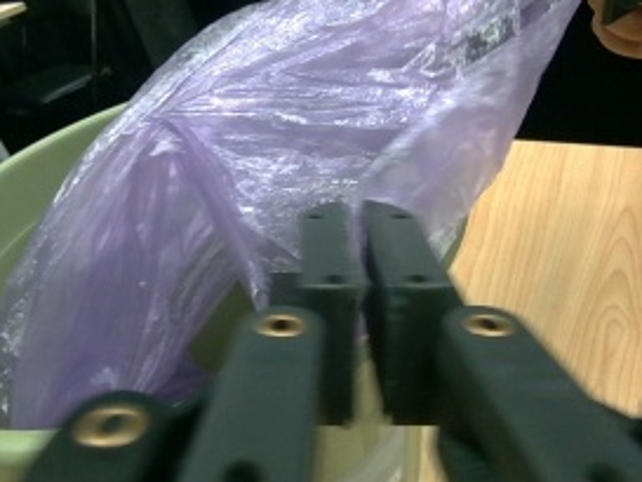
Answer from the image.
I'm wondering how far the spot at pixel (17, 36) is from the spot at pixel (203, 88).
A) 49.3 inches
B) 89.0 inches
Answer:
B)
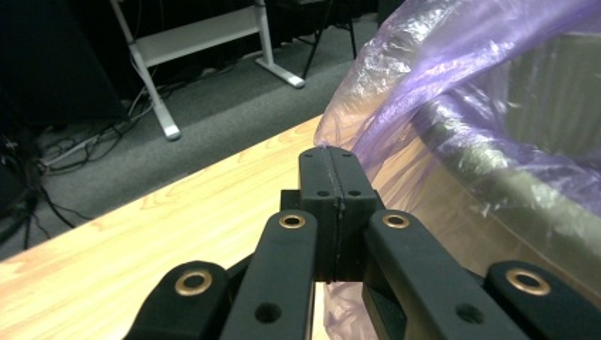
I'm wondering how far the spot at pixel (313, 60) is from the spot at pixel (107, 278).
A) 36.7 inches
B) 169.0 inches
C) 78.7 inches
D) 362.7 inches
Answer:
C)
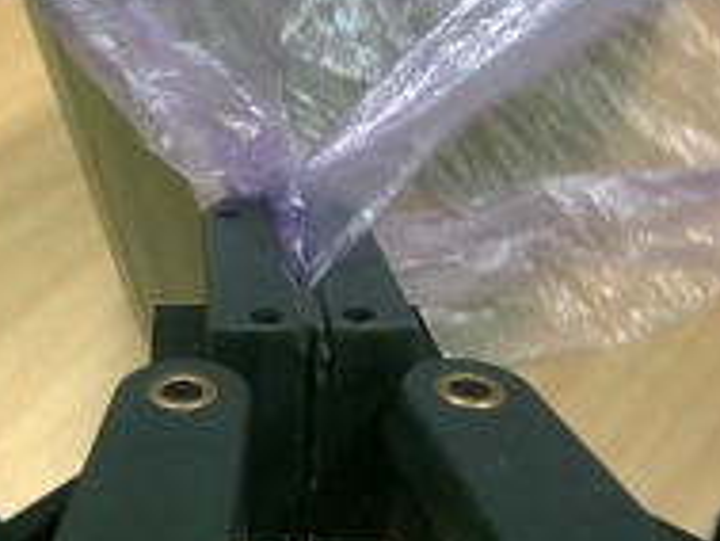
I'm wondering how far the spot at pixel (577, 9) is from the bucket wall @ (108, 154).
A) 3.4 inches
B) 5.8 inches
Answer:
B)
